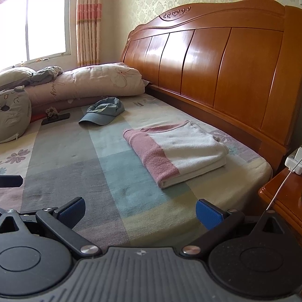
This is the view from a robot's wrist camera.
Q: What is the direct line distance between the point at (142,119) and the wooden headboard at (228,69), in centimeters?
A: Estimated: 43.6 centimeters.
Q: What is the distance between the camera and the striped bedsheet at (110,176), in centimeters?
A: Around 43.3 centimeters.
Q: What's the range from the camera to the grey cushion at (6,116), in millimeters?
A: Around 627 millimeters.
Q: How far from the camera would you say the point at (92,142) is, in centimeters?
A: 59.3 centimeters or so.
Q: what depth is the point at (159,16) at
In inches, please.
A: Depth: 41.7 inches.
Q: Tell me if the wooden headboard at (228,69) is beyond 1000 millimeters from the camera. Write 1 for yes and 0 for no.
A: 0
